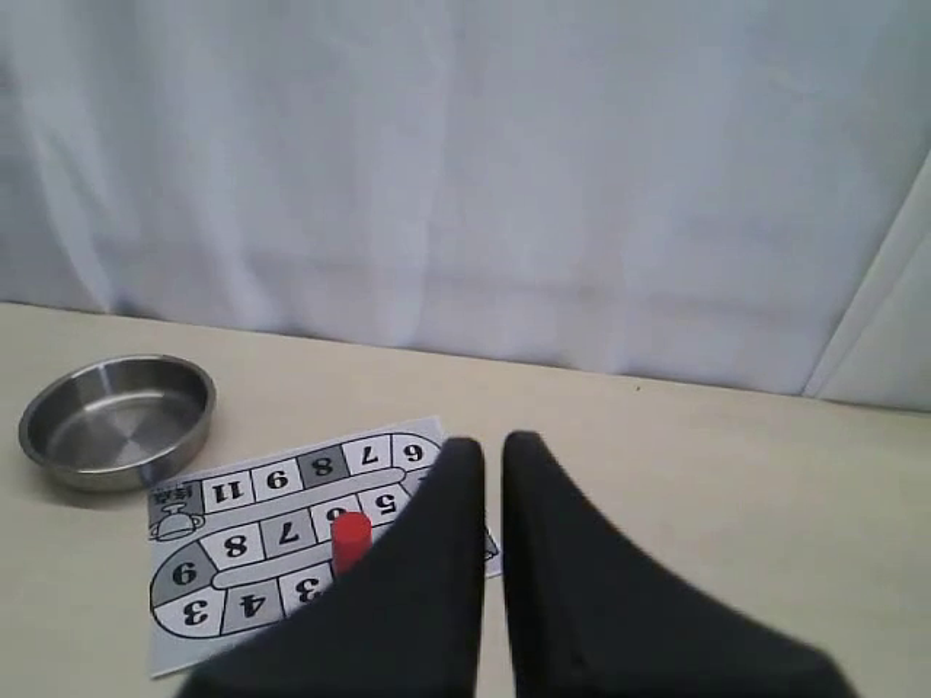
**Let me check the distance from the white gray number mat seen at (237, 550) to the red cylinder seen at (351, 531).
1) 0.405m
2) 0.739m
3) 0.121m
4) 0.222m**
3) 0.121m

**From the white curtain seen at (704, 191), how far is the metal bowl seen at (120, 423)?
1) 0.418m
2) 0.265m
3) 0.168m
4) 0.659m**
4) 0.659m

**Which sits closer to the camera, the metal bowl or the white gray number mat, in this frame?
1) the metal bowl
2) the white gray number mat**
2) the white gray number mat

